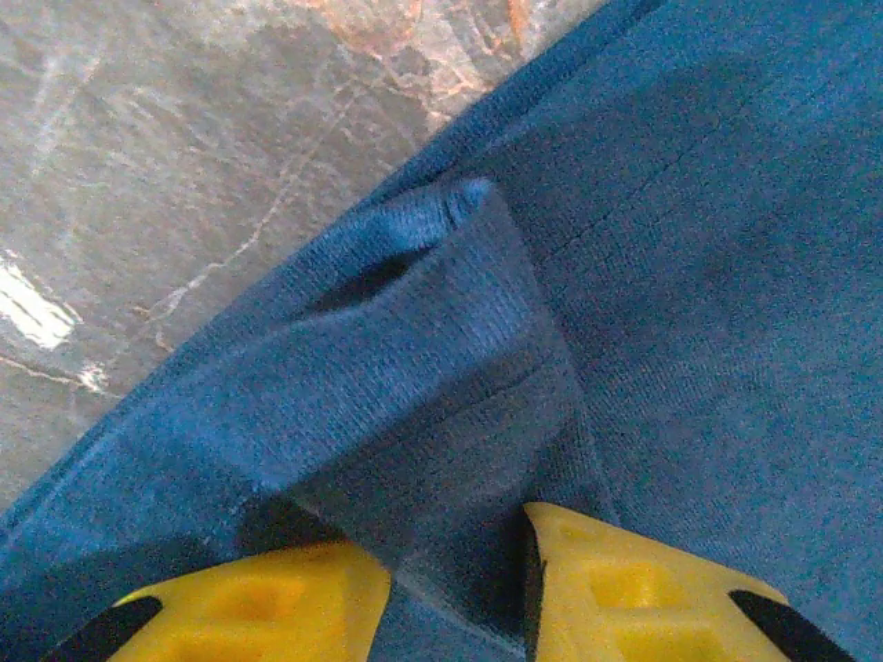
Quick one: lateral offset from the jaws to the navy cloth at (602, 306)? Tell me briefly.

Roughly 2.7 cm right.

In the hand cam, gripper up or down to aim squarely at the navy cloth at (602, 306)? Answer in a sentence.

That's a move up.

What's the z-distance of the navy cloth at (602, 306) from the camera? Tell me briefly.

Close to 9.2 cm.

